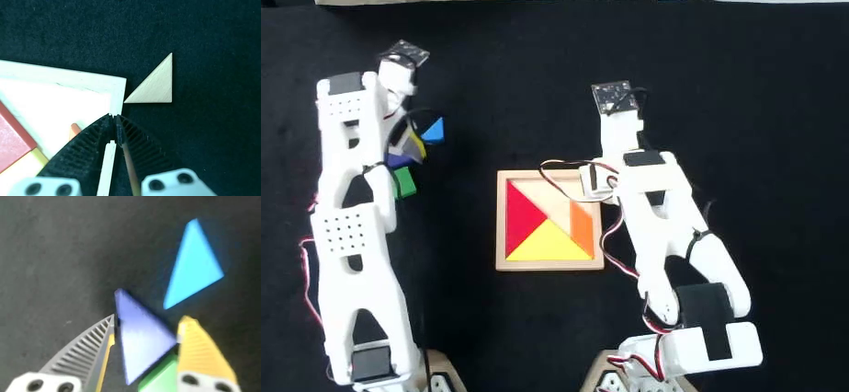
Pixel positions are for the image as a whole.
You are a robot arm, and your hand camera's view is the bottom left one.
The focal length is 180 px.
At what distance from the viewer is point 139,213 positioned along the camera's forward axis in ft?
0.344

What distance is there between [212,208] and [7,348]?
17.3cm

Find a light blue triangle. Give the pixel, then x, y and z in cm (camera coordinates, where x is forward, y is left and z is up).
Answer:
[194, 268], at (11.0, -3.8, 1.5)

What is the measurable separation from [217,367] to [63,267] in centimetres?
10.4

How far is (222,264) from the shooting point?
10.9 cm

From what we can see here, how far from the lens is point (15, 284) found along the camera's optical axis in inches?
5.02

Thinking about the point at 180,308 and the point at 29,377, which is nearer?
the point at 29,377

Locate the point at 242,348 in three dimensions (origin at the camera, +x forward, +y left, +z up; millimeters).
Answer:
(124, -76, -37)

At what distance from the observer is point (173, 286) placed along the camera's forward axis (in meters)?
0.116

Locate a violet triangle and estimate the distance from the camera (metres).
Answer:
(141, 339), 0.128 metres

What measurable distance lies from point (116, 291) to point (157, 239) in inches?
1.65

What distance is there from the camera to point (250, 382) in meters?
0.131

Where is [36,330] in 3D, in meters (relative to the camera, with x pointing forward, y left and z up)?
(0.137, 0.070, -0.027)

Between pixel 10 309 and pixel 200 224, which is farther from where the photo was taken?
pixel 10 309

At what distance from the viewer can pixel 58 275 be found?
123mm

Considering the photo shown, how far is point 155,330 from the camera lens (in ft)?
0.409

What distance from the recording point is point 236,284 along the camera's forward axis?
0.111 metres

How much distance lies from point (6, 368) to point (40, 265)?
9.7 cm

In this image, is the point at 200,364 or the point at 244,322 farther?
the point at 244,322
